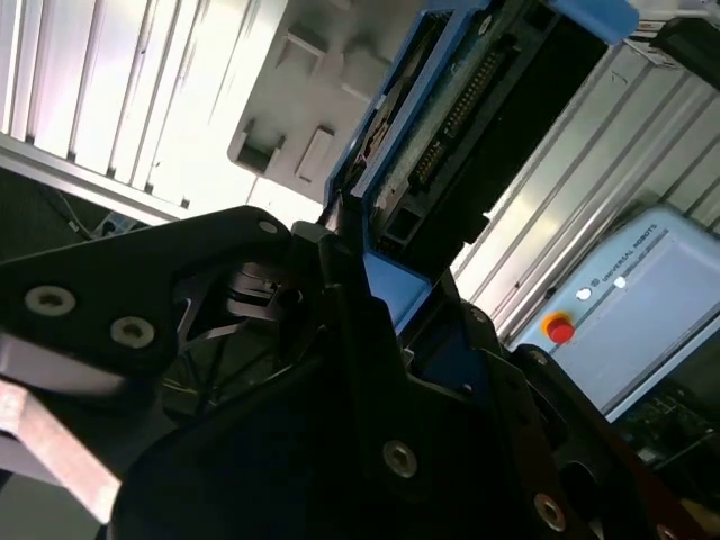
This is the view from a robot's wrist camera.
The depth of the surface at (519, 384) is 9.9 cm.
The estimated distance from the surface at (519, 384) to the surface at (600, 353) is 55.2 cm.
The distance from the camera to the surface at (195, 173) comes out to 47.0 cm.
